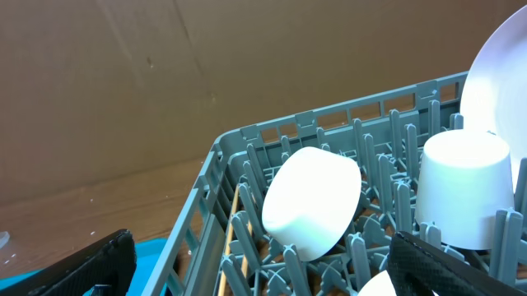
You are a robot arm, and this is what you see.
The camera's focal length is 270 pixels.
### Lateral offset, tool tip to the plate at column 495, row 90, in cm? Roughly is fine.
Right: 26 cm

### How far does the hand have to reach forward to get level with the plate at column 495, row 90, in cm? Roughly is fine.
Around 23 cm

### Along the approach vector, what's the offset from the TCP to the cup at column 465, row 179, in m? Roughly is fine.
Around 0.10 m

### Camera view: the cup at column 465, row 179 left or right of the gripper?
Right

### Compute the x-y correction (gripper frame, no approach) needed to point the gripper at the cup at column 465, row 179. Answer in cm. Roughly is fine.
Right: 16 cm; down: 4 cm

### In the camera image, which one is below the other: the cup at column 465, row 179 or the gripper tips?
The gripper tips

